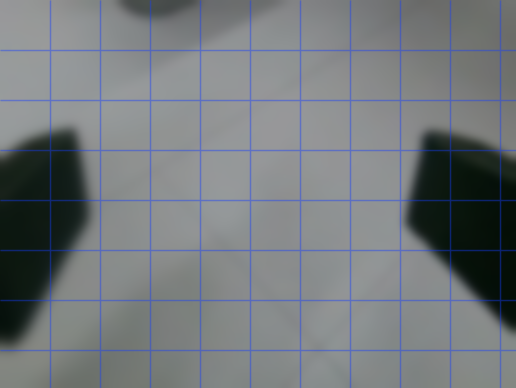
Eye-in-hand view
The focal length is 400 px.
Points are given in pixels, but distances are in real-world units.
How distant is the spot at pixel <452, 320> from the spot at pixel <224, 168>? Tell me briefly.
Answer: 103 mm or so.
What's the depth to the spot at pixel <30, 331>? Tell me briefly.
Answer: Roughly 122 mm from the viewpoint.
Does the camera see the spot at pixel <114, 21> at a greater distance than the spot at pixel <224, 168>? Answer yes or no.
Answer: yes
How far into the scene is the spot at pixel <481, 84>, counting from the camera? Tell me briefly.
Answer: Looks like 231 mm.
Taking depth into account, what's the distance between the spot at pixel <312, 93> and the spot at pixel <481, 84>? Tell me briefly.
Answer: About 101 mm, straight-line.
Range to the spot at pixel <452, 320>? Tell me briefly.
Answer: It's roughly 152 mm from the lens.
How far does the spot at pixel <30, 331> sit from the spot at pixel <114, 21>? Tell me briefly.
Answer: Around 161 mm.
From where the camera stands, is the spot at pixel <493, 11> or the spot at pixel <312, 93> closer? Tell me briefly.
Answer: The closer one is the spot at pixel <312, 93>.
